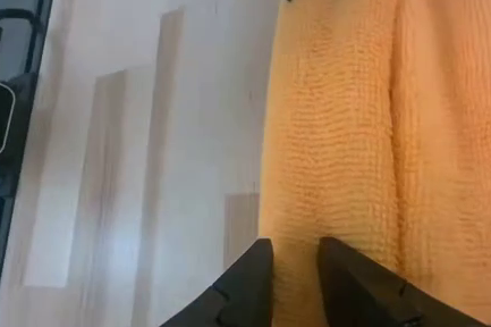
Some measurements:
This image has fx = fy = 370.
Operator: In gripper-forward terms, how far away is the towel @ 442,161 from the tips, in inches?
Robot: 0.3 in
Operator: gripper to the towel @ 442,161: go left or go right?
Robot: right
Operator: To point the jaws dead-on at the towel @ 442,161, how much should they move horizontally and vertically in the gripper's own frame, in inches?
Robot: 1.7 in right, 1.0 in up
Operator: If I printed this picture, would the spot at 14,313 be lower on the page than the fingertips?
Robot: yes
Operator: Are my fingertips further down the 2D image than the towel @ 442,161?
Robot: yes
